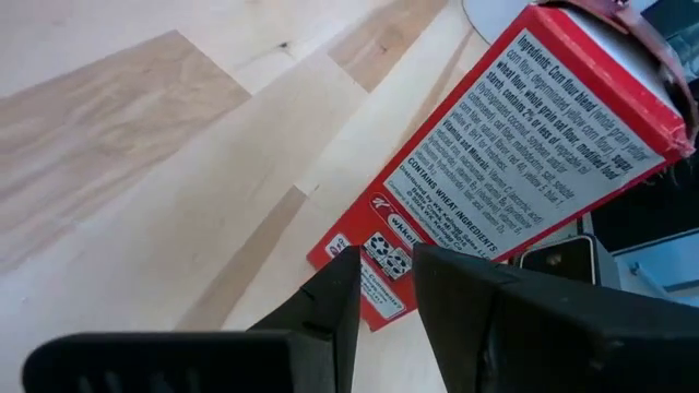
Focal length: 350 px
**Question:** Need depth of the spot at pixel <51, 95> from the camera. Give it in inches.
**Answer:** 5.3 inches.

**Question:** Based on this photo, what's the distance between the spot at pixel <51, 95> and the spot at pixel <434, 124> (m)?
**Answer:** 0.144 metres.

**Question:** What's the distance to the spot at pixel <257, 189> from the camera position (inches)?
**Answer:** 6.8 inches.

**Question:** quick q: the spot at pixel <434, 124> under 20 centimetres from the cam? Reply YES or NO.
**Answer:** YES.

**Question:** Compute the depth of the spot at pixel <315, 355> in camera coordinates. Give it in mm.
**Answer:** 49 millimetres.

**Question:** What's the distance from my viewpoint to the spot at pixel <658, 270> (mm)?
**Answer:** 2609 millimetres.

